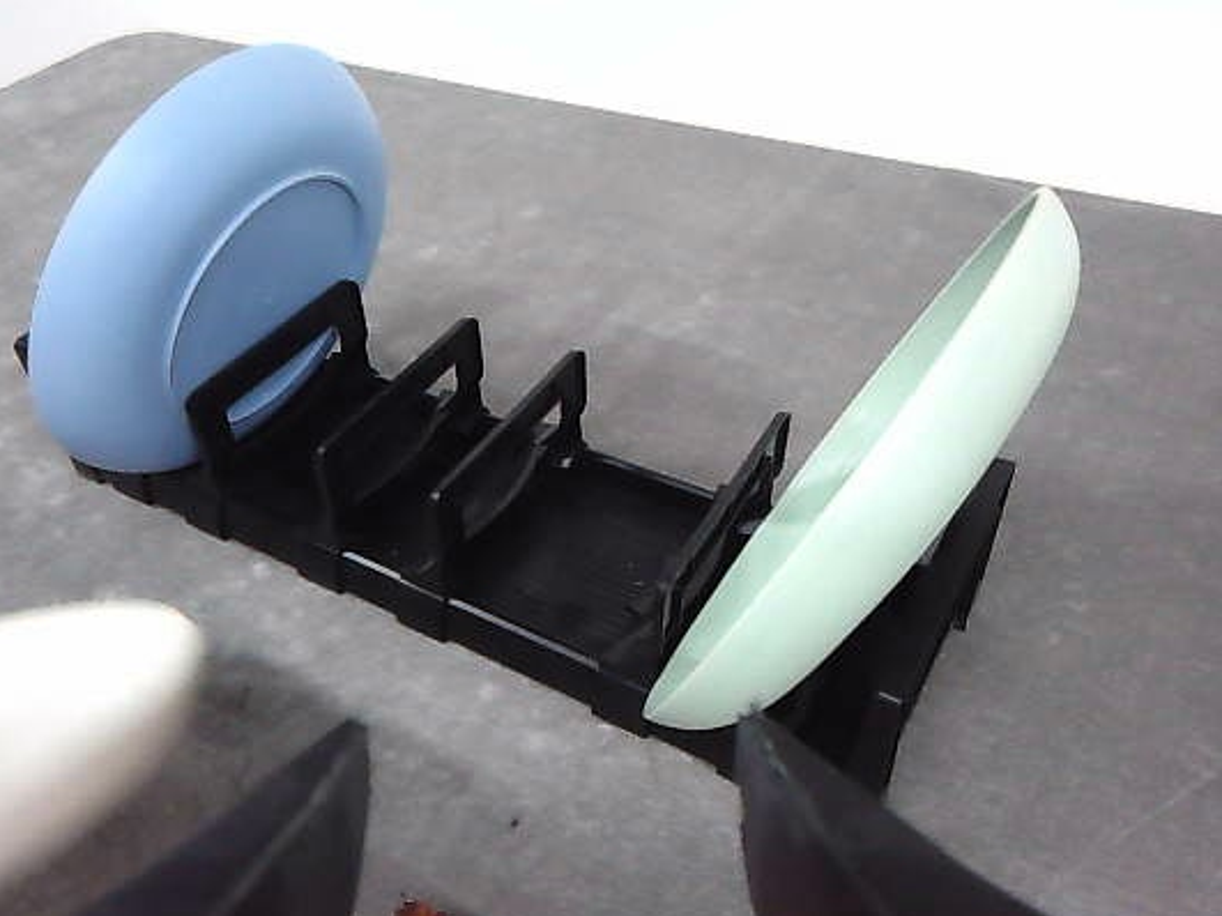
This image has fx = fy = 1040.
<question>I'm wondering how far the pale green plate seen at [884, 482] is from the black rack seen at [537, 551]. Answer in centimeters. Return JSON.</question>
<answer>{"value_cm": 22.7}</answer>
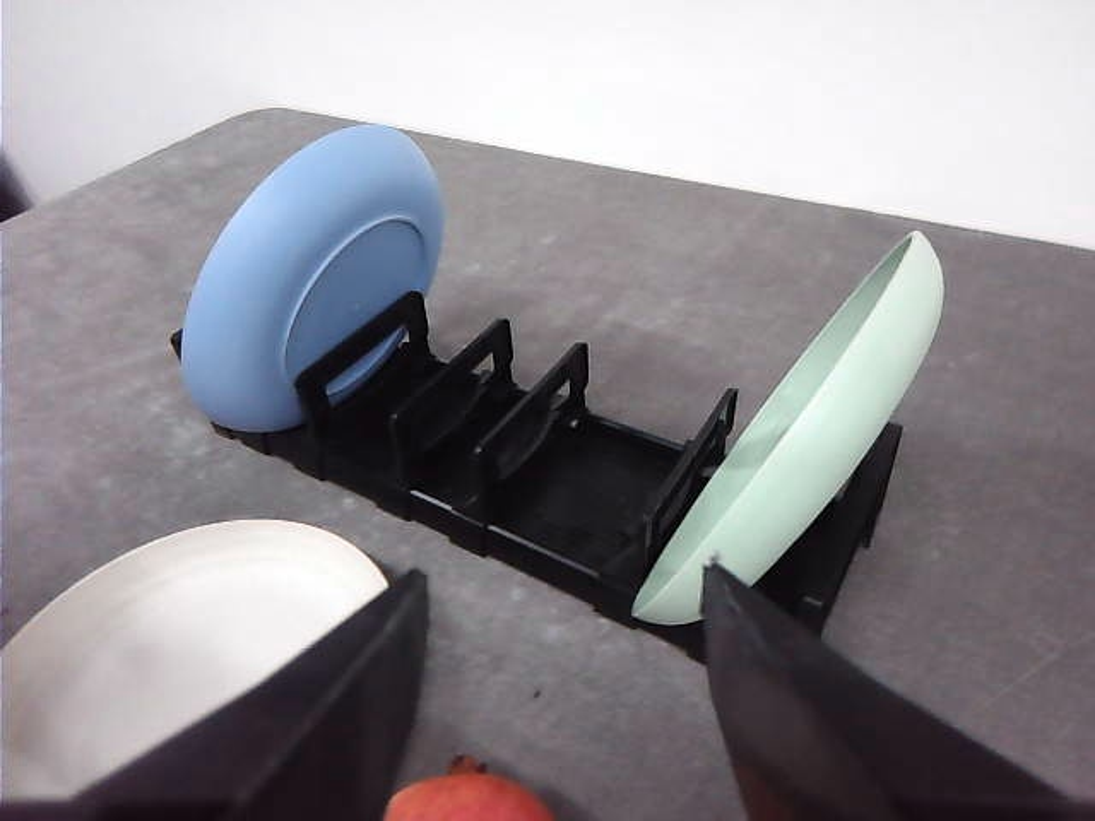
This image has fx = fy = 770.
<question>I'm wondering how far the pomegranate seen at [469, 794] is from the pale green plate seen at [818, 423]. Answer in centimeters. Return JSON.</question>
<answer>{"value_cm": 17.2}</answer>
